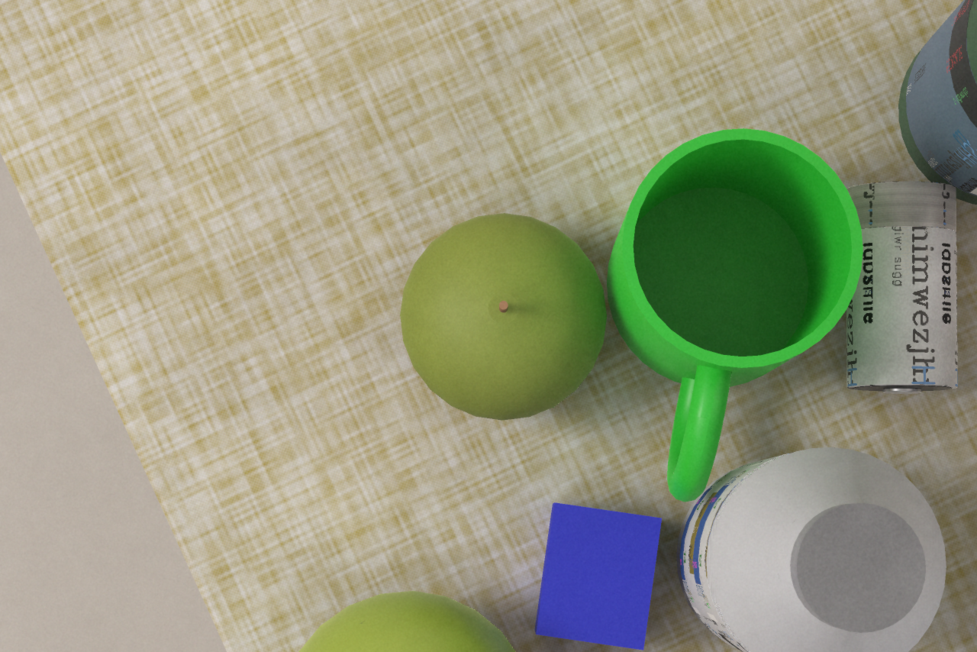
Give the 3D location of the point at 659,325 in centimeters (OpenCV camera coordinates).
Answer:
(4.6, 0.0, 66.0)

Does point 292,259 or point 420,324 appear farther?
point 292,259

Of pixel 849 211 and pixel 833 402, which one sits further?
pixel 833 402

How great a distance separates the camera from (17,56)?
0.766m

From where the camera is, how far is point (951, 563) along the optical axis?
0.752 meters

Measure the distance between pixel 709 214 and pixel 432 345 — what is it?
105 mm

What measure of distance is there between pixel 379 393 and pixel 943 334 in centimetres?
17.2

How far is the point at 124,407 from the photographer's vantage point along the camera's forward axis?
75.7 cm

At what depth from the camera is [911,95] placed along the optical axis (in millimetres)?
738

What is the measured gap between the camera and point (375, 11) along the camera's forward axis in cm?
76.7

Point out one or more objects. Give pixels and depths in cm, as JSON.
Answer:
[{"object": "block", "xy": [598, 576], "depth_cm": 72.2}, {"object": "mug", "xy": [730, 275], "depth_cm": 75.5}]

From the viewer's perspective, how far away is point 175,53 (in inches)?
30.16

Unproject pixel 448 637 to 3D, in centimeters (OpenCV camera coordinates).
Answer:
(-1.1, 8.8, 69.2)

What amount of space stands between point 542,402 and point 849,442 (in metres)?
0.104

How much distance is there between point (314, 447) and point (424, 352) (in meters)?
0.063

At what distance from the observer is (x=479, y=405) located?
716mm

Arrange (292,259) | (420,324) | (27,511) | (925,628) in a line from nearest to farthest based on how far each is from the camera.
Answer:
(925,628), (420,324), (292,259), (27,511)

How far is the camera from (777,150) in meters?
0.671
